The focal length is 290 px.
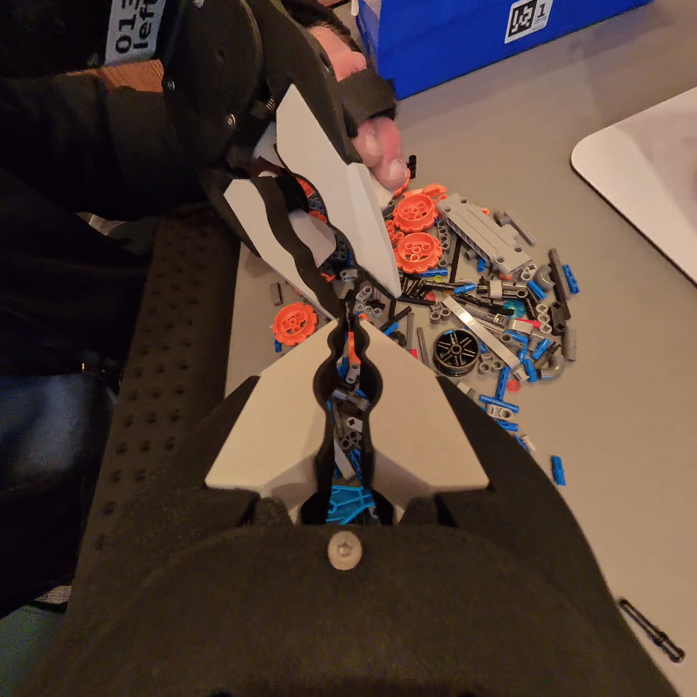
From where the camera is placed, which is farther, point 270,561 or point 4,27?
point 4,27

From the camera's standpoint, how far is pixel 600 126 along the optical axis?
0.844 ft

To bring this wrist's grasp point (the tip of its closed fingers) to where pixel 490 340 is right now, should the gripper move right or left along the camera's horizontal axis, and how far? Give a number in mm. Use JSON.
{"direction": "right", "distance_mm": 100}

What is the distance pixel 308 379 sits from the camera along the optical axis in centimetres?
9.3

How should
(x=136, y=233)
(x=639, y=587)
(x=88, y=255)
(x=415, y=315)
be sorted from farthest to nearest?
(x=136, y=233) > (x=88, y=255) > (x=415, y=315) > (x=639, y=587)

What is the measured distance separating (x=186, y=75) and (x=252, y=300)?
0.168 m

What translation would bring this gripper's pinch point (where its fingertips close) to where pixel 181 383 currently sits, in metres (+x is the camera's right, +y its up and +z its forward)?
(-0.141, -0.045, 0.094)

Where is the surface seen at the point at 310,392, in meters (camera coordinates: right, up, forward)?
(-0.011, -0.013, 0.088)

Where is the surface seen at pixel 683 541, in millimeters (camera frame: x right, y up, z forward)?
(173, -100, 151)

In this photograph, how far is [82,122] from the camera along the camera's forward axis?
0.828 feet

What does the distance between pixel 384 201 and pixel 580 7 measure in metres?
0.345

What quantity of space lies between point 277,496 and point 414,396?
0.150ft

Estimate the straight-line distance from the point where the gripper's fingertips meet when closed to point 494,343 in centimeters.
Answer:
11.5

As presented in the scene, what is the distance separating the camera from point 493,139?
0.283m

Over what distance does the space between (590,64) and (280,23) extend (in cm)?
34.7

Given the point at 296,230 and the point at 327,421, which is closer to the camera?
the point at 327,421

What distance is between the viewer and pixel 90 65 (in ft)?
0.386

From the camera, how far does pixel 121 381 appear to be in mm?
280

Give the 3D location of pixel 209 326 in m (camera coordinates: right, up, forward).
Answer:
(-0.126, 0.020, 0.266)

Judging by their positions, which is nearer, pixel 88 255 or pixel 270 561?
pixel 270 561

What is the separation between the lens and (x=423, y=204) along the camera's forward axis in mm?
262

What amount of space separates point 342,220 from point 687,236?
24.6 cm

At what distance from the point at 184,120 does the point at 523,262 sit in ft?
0.755

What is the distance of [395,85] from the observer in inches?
12.71

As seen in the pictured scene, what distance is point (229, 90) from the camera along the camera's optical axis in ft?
0.442

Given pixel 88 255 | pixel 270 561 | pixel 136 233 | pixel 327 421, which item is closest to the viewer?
pixel 270 561

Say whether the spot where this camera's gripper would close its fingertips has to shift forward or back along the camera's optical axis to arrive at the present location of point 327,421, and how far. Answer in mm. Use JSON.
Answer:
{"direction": "back", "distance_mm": 73}
